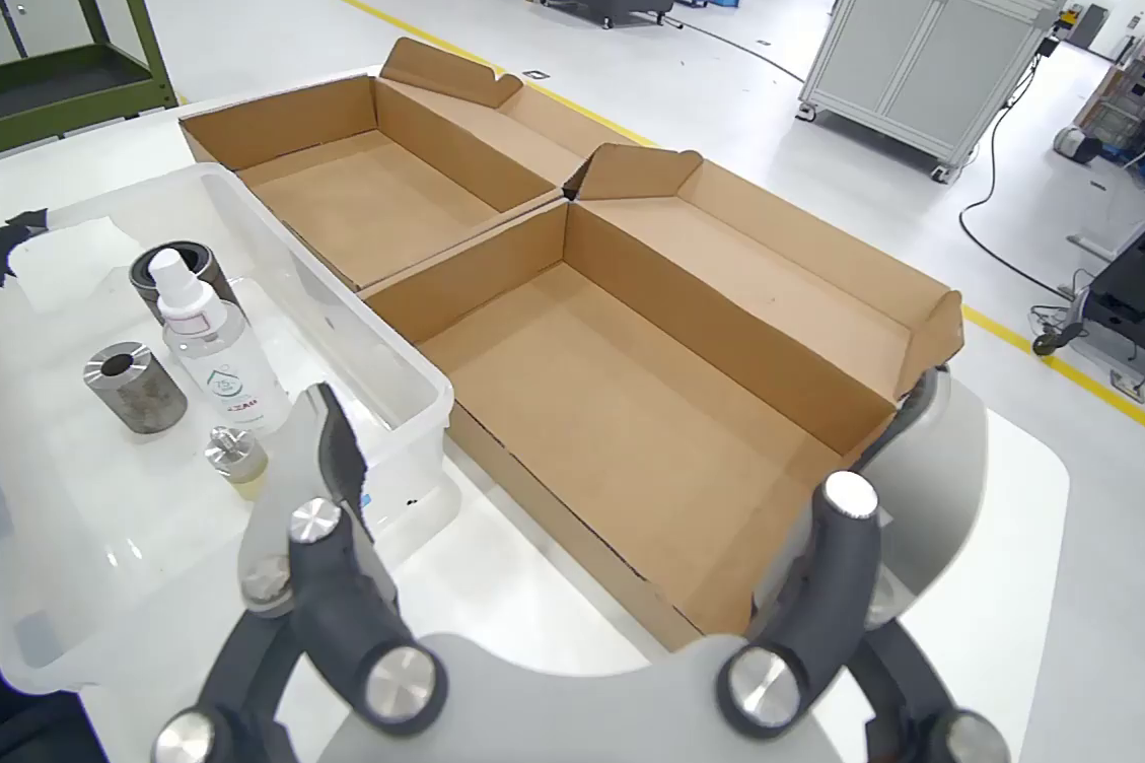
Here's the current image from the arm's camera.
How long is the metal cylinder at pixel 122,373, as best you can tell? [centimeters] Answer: 6.2 centimeters
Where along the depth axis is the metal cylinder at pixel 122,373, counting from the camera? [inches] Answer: 11.0 inches
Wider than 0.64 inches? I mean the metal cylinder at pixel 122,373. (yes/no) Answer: yes
